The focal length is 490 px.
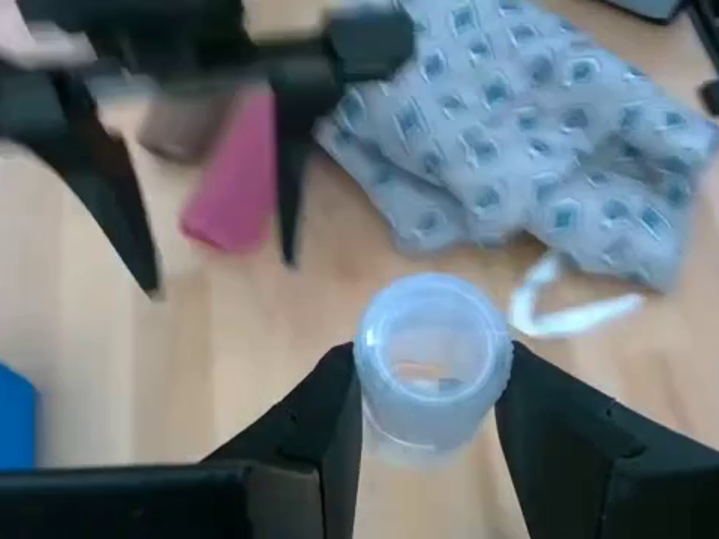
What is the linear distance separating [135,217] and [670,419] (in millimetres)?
289

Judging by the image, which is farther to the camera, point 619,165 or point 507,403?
point 619,165

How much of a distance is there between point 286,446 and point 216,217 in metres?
0.241

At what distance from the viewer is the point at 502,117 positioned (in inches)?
10.81

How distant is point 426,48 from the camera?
287 millimetres

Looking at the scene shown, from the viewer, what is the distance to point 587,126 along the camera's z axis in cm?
27.9

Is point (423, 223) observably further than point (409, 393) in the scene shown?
Yes

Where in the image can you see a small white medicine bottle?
[433,379]

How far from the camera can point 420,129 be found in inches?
10.58

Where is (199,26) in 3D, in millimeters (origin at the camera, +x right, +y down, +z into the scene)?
(-56, -86, 175)

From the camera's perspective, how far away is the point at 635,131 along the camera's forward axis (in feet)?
0.876

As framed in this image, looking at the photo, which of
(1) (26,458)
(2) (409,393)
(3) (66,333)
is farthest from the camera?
(3) (66,333)

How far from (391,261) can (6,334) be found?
237 millimetres

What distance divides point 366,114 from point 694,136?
0.183 meters

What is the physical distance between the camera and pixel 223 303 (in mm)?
298

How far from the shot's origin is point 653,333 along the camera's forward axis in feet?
0.903

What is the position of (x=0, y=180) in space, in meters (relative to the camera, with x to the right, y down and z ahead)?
(-0.243, -0.060, 0.338)

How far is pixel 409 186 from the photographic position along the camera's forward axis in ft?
0.943
